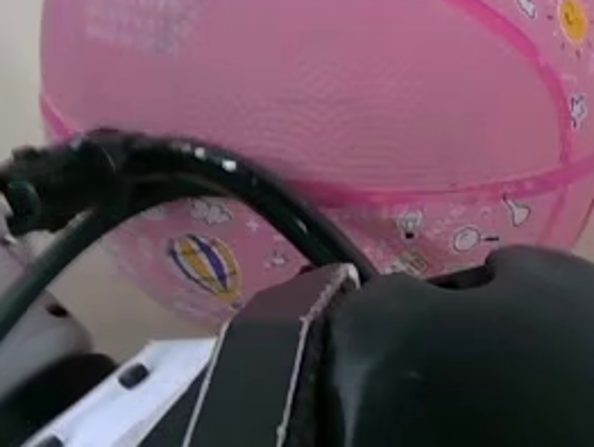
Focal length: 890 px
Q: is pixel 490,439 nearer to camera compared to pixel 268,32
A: yes
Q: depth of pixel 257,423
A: Pixel 257,423 appears at a camera distance of 66 mm.
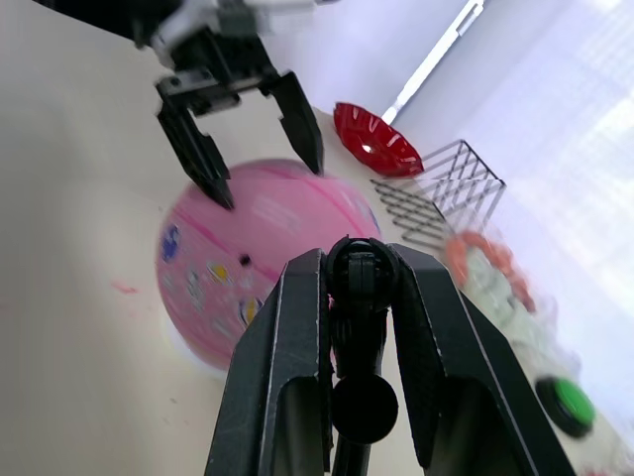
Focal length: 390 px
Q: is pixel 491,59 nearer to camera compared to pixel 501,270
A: no
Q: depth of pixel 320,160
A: Pixel 320,160 appears at a camera distance of 291 mm.
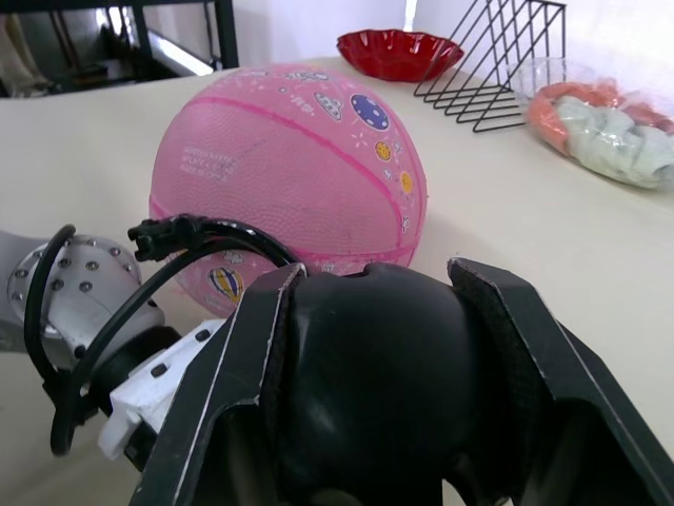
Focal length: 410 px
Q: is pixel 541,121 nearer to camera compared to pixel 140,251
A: no
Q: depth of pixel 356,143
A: Pixel 356,143 appears at a camera distance of 218 mm.
